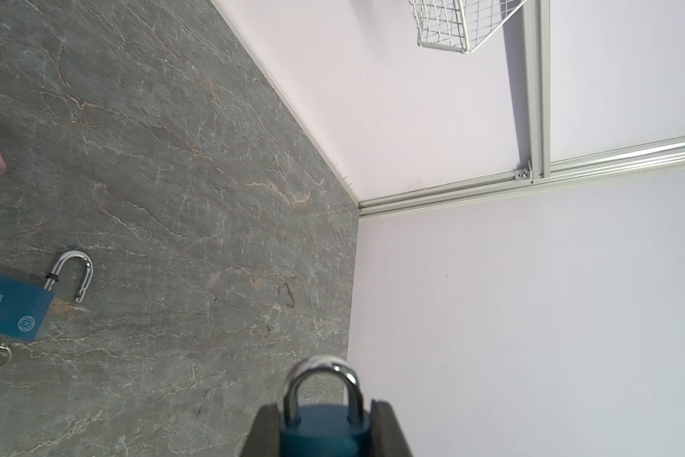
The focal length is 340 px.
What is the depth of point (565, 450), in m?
0.521
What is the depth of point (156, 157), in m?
0.365
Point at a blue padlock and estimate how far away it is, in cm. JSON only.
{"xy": [326, 433], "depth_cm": 7.9}
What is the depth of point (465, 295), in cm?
68.2
